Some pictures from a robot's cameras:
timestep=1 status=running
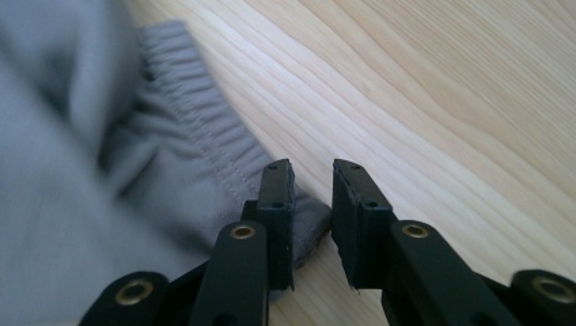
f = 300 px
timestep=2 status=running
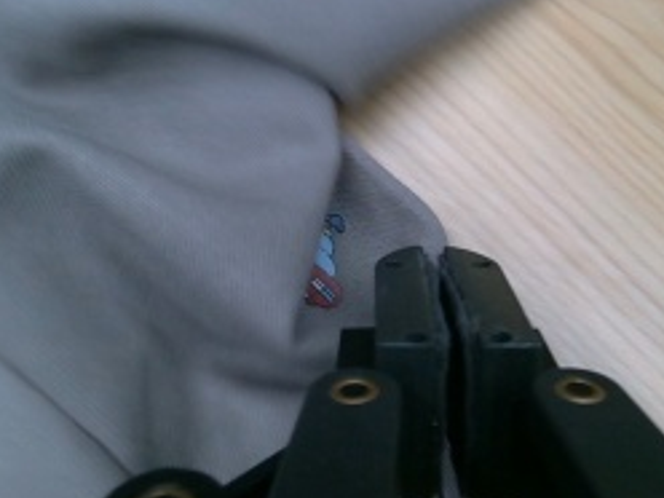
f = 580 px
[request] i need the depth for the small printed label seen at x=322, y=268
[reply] 12.4 cm
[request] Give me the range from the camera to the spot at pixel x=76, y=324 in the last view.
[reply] 11.9 cm
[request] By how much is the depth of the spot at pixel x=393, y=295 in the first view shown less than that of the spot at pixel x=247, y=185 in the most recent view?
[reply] 5.2 cm
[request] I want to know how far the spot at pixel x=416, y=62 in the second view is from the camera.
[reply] 13.0 cm
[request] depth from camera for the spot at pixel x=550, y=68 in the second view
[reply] 13.7 cm
